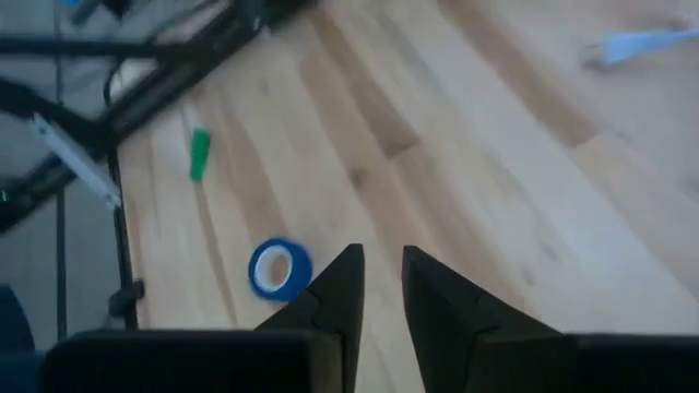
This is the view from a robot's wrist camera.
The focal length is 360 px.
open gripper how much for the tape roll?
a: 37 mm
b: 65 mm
b
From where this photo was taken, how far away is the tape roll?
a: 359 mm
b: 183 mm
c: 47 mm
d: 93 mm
a
